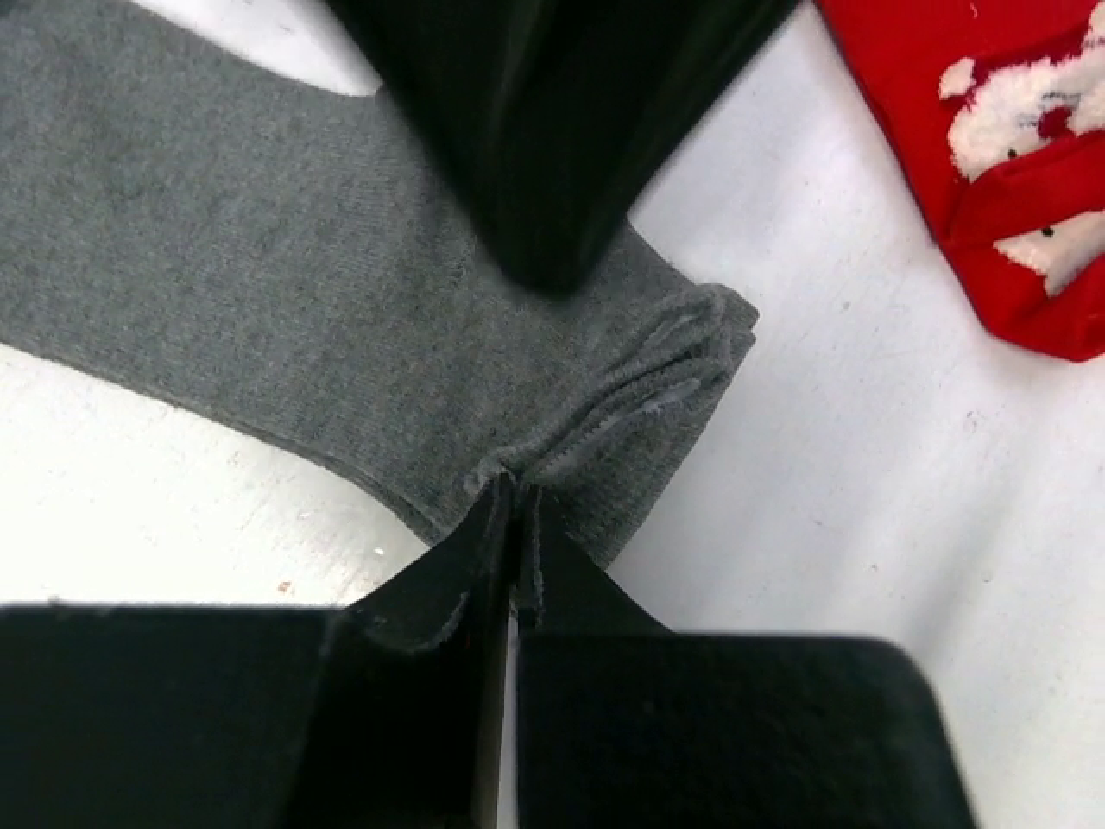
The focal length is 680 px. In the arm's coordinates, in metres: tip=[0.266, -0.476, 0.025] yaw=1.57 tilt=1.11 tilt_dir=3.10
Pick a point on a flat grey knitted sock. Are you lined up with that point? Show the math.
Flat grey knitted sock: at (259, 329)
Where the gripper would land if it went straight down: (522, 503)
Gap right in the picture: about -0.063 m
Gap up in the picture: about 0.040 m
Picture right, in the arm's axes = (cos(yaw), sin(yaw)) = (cos(1.57), sin(1.57)) = (0.001, 1.000)
Picture up, in the arm's axes = (-sin(yaw), cos(yaw)) = (-1.000, 0.001)
Move = gap right * picture right + gap up * picture up = -0.063 * (0.001, 1.000) + 0.040 * (-1.000, 0.001) = (-0.040, -0.063) m
Target = tip + move = (0.266, -0.476) + (-0.040, -0.063) = (0.226, -0.539) m
Distance to move = sqrt((-0.040)^2 + (-0.063)^2) = 0.075 m
Lined up (within 0.02 m)? 0.075 >= 0.02, so no
